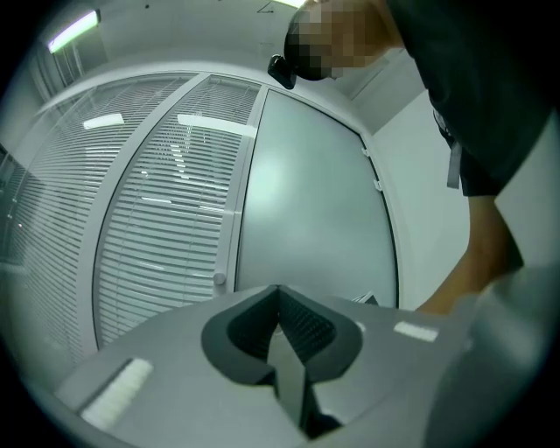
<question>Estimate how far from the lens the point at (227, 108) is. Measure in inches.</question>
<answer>20.5 in</answer>
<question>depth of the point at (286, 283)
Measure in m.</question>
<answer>0.391 m</answer>
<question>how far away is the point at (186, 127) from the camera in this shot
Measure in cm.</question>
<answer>41.4 cm</answer>
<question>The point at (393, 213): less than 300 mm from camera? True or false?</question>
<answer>false</answer>
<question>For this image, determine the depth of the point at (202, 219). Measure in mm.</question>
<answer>356 mm</answer>
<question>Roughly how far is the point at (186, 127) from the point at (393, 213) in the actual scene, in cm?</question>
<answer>119.6 cm</answer>
